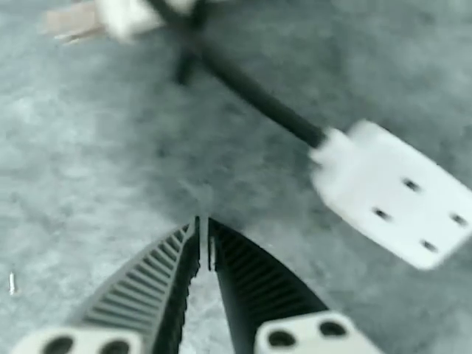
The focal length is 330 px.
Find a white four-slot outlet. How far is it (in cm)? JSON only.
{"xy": [394, 195], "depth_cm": 9.9}
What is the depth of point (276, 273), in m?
0.092
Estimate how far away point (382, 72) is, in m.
0.108
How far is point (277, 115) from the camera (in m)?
0.109
